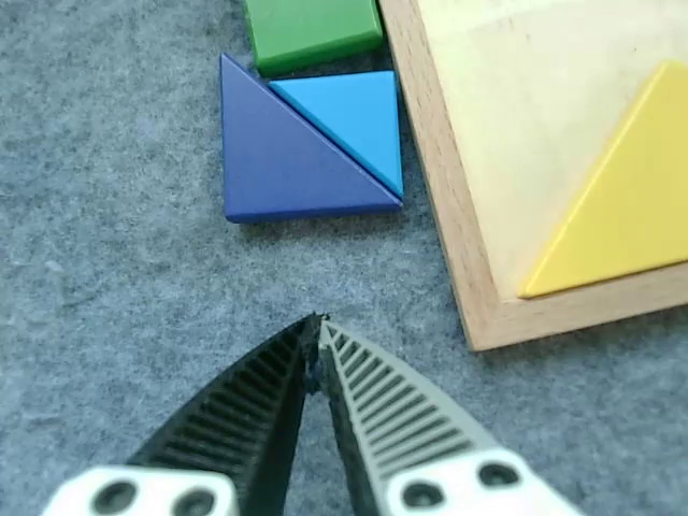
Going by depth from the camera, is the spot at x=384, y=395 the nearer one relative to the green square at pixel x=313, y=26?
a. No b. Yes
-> b
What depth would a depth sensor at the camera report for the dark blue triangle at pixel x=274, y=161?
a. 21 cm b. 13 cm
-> b
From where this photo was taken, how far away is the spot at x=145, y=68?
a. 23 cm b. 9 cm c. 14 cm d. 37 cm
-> c
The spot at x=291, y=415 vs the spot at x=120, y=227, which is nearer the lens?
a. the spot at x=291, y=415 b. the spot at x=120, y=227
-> a
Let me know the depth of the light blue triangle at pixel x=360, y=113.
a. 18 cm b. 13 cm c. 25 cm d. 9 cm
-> b
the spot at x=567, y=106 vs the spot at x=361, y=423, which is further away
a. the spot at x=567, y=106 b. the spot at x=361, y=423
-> a
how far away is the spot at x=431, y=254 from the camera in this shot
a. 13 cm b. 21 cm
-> a
